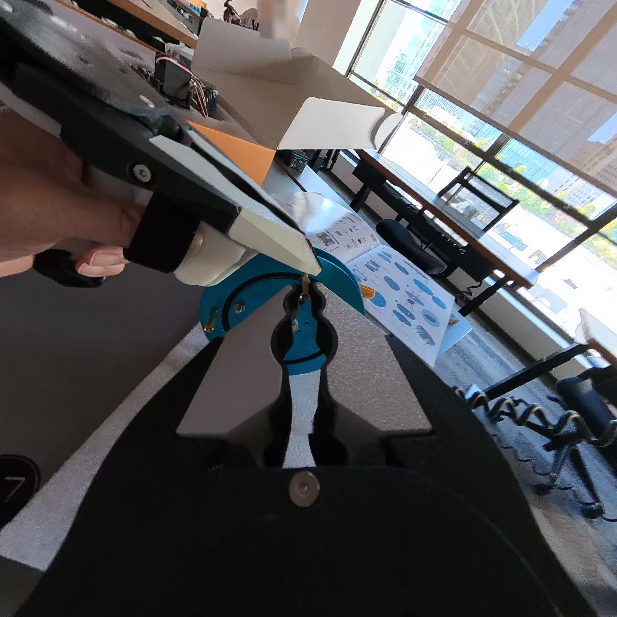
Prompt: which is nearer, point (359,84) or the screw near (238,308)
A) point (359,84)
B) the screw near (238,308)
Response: B

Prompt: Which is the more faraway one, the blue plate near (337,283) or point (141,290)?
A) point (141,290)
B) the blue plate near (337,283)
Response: A

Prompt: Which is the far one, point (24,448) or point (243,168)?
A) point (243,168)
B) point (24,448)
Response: A

